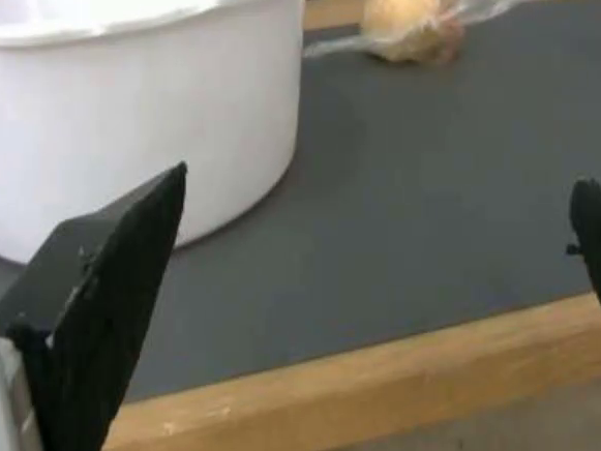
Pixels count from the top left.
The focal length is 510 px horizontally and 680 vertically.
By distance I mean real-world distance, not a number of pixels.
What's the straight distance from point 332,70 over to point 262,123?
192 millimeters

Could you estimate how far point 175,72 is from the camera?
208 millimeters

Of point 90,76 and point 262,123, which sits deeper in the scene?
Point 262,123

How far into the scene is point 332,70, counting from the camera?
429 millimeters

